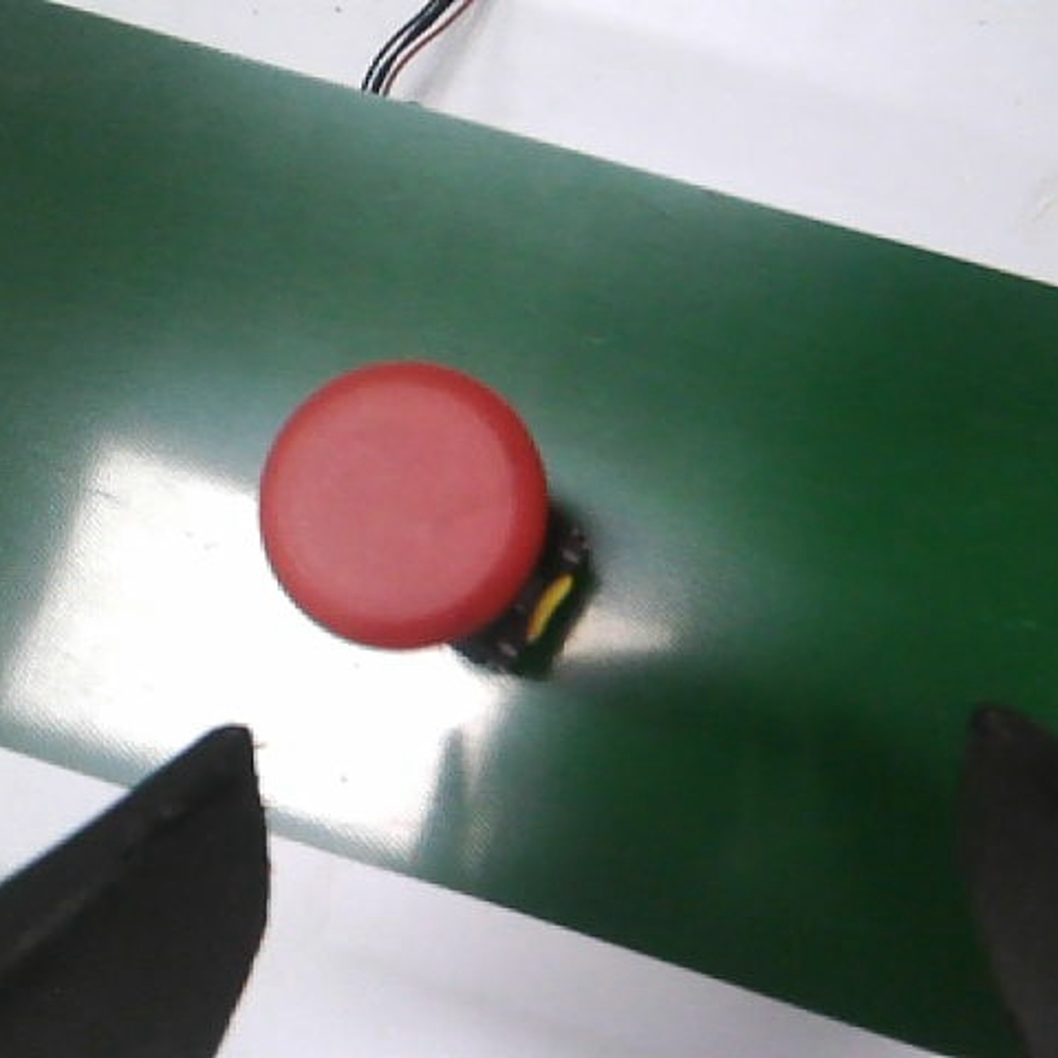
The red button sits 135 mm from the camera.
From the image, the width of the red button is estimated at 36 mm.
